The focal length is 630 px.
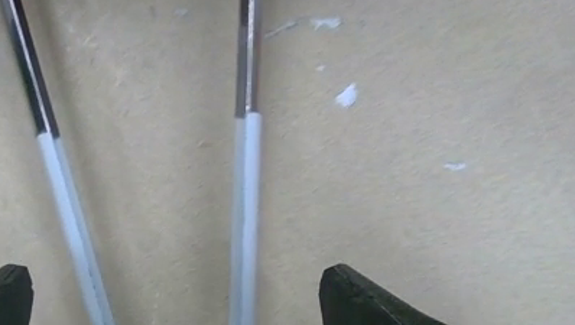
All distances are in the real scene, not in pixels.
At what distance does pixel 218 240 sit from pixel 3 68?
0.080 m

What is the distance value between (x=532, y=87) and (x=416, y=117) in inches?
1.35

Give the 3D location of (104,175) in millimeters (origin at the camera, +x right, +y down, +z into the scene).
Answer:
(-53, 4, 175)

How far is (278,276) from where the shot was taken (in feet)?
0.595

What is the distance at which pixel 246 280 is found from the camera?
0.180 meters

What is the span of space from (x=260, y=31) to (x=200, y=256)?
0.220 ft

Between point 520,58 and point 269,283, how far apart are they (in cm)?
9.7

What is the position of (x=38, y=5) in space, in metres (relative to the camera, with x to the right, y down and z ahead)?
(-0.072, -0.046, 0.174)

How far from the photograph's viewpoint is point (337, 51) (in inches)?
7.33

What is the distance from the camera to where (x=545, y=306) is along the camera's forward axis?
0.193m

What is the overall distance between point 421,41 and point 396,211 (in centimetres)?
4.9

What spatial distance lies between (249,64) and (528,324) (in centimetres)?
11.1

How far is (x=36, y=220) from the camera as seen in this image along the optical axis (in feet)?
0.563

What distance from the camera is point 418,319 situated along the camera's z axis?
4.38 inches

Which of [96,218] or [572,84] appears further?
[572,84]

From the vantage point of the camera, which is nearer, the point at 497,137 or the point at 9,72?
the point at 9,72

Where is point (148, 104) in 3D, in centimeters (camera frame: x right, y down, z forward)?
(-4.0, -1.7, 17.8)

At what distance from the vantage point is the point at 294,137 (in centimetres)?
18.3

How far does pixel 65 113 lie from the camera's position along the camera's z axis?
0.174 meters

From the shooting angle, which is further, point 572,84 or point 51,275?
point 572,84

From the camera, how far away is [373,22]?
7.40 inches
